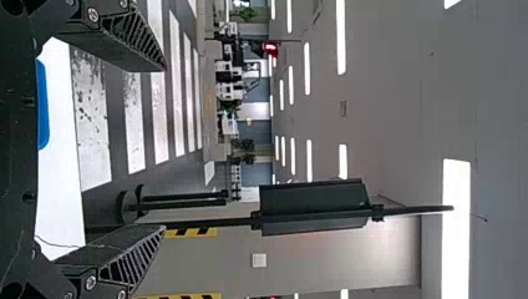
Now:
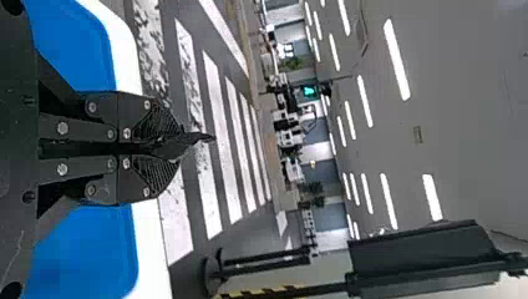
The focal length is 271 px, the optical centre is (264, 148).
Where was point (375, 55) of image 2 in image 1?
[324, 25]
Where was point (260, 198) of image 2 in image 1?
[190, 144]
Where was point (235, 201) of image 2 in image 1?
[163, 142]
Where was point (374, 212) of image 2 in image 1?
[295, 174]
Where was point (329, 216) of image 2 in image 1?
[256, 173]
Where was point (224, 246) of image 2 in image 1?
[146, 183]
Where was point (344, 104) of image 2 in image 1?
[288, 68]
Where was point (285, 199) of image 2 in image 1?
[216, 151]
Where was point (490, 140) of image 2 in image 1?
[393, 121]
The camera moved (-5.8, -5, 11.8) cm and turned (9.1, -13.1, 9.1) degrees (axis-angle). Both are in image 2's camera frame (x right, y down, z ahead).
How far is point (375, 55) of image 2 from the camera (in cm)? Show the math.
In image 1: (324, 25)
Lens distortion: small
With the camera's turn undone = (324, 25) rotated by (-9.1, 13.1, -9.1) degrees = (370, 54)
Shift in x = 370 - 375 = -5 px, too small to triangulate
Depth ≈ 493.8 cm
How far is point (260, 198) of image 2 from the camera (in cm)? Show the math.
In image 1: (190, 144)
Lens distortion: small
With the camera's turn undone = (190, 144) rotated by (-9.1, 13.1, -9.1) degrees = (257, 193)
Shift in y = 193 - 198 = -5 px, too small to triangulate
Depth ≈ 500.7 cm
